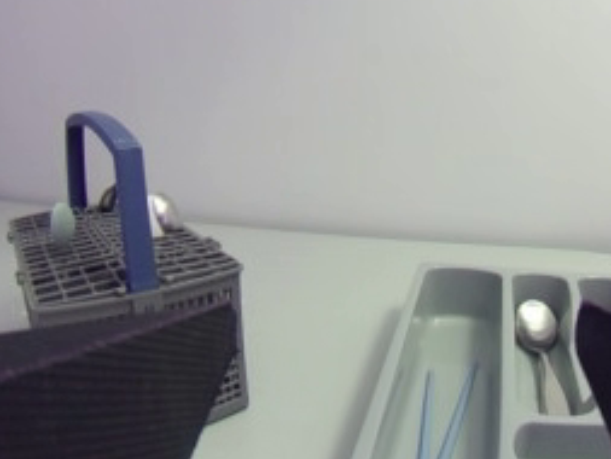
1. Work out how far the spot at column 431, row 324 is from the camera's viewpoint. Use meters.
0.530 meters
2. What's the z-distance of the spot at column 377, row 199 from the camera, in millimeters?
811 millimeters
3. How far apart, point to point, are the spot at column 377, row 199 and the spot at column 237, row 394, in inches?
18.6 inches
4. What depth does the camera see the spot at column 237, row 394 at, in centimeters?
40.2 centimeters
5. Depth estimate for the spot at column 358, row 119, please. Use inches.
30.9 inches
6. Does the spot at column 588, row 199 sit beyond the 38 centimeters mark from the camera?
yes
